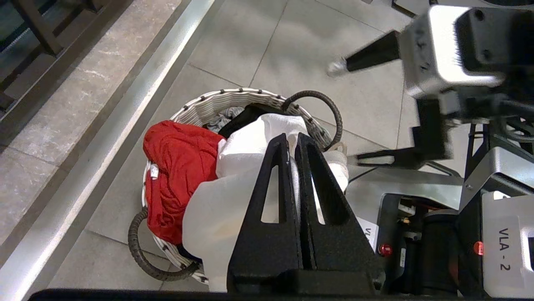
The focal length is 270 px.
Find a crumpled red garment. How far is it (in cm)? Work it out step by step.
Pixel: (177, 176)
Edge pixels: (167, 241), (185, 124)
Size in pixels = sqrt((185 - 167)^2 + (241 - 124)^2) = 118 px
Actual size ≈ 19.5 cm
Depth = focal length * actual size / size in pixels = 270 * 19.5 / 118 = 44.6 cm
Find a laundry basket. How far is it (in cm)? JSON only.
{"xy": [217, 102], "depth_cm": 56.8}
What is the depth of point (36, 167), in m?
0.473
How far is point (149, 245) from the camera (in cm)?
71.1
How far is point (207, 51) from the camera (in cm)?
98.4
